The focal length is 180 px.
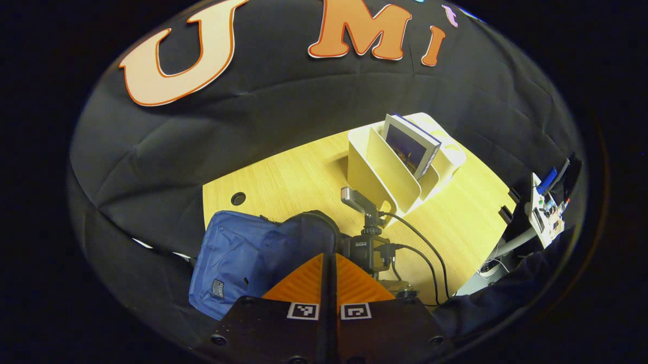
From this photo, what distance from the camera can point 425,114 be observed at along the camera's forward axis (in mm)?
520

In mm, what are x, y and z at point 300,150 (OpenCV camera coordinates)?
(-93, -145, 676)

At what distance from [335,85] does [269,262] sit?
57.9cm

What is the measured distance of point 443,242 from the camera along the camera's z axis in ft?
1.30

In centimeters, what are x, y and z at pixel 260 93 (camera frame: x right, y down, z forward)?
(-17.1, -27.0, 38.7)

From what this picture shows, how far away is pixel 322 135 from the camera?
0.67 meters

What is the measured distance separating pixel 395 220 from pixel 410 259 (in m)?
0.14

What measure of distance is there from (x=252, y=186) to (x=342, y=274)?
0.54 meters

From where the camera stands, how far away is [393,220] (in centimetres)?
43.3

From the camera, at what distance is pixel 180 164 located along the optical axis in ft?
1.37

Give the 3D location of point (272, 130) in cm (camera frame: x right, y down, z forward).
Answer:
(-16.9, -19.6, 53.1)

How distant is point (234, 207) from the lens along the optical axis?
0.52 m

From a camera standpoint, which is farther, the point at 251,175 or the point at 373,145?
the point at 251,175

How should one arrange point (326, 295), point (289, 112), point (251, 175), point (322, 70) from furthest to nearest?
point (251, 175) > point (289, 112) > point (322, 70) > point (326, 295)

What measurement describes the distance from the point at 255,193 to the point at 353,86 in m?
0.53

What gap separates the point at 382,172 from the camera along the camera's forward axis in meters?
0.51

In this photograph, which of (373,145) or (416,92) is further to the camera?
(416,92)

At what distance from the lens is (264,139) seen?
0.55 meters

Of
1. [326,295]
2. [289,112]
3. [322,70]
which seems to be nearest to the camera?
[326,295]

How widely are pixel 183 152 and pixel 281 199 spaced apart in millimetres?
369

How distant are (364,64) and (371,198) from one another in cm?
47.6

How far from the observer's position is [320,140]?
0.71m
